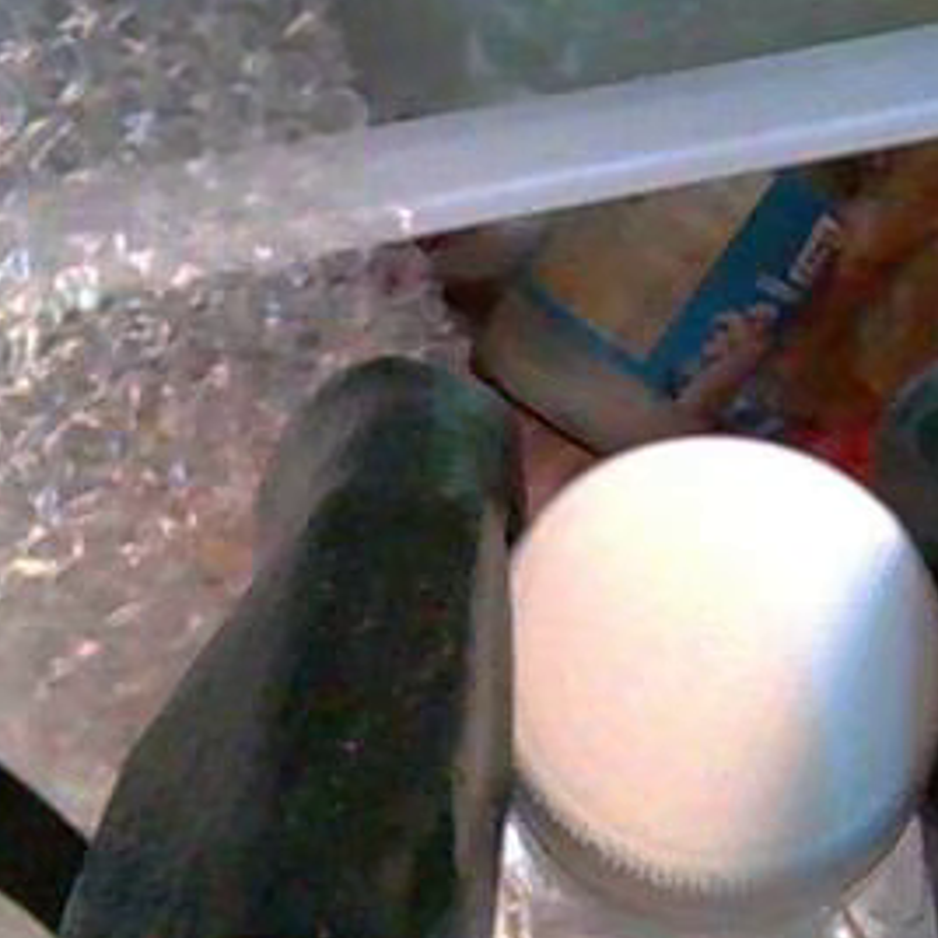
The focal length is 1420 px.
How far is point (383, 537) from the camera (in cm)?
7.5
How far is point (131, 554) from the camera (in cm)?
19.2
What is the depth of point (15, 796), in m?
0.16
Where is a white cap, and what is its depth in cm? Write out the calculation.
Position in the image: (733, 628)
Edges: (731, 439), (731, 904)
Span in pixels = 904 − 439 = 465 px
Physical span ≈ 2.7 cm
Depth = focal length × physical span ÷ span in pixels = 1420 × 2.7 ÷ 465 = 8.2 cm
